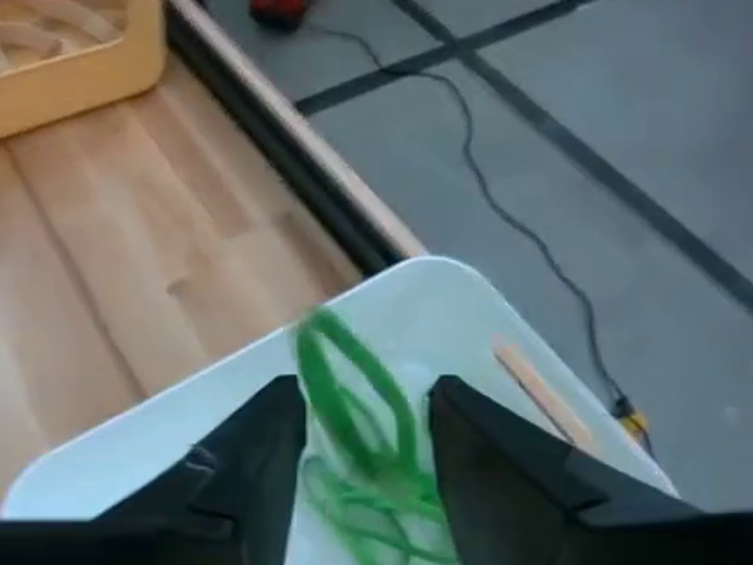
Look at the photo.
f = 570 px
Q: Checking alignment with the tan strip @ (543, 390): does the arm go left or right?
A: right
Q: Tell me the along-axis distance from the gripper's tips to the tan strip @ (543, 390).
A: 10.0 centimetres
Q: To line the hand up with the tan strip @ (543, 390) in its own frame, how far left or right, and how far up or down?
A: right by 7.6 centimetres, down by 5.3 centimetres
